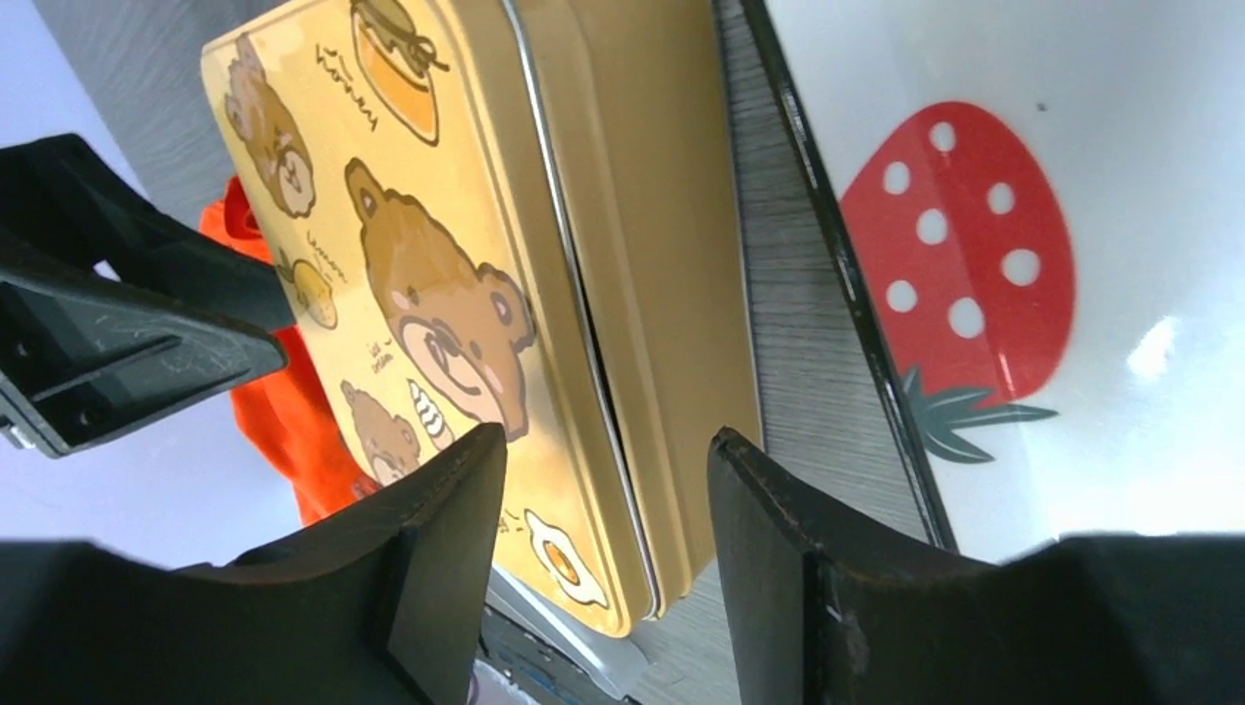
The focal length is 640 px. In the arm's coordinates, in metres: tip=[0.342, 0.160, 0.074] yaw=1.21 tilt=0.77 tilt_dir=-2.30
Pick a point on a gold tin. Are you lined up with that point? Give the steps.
Gold tin: pixel (477, 143)
Where the gripper would land if lowered straight down: (603, 436)
Offset right in the image: about -0.024 m
Offset up in the image: about 0.066 m
Image right, in the arm's axes = (cos(yaw), sin(yaw)) = (cos(1.21), sin(1.21)) = (0.353, 0.936)
Image up, in the arm's axes = (-sin(yaw), cos(yaw)) = (-0.936, 0.353)
Move = offset right * image right + offset up * image up = -0.024 * (0.353, 0.936) + 0.066 * (-0.936, 0.353) = (-0.070, 0.001) m
New position = tip + move = (0.342, 0.160) + (-0.070, 0.001) = (0.272, 0.161) m
Distance to move = sqrt((-0.070)^2 + 0.001^2) = 0.070 m
Lined up (within 0.02 m)? 0.070 >= 0.02, so no
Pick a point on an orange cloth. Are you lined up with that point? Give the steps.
Orange cloth: pixel (282, 411)
Where the gripper would land if lowered straight down: (603, 436)
Offset right in the image: about -0.328 m
Offset up in the image: about -0.189 m (measured parallel to the ground, though from here the point appears above the landing spot)
Image right, in the arm's axes = (cos(yaw), sin(yaw)) = (cos(1.21), sin(1.21)) = (0.353, 0.936)
Image up, in the arm's axes = (-sin(yaw), cos(yaw)) = (-0.936, 0.353)
Move = offset right * image right + offset up * image up = -0.328 * (0.353, 0.936) + (-0.189) * (-0.936, 0.353) = (0.061, -0.374) m
New position = tip + move = (0.342, 0.160) + (0.061, -0.374) = (0.403, -0.214) m
Distance to move = sqrt(0.061^2 + (-0.374)^2) = 0.379 m
Lined up (within 0.02 m)? 0.379 >= 0.02, so no
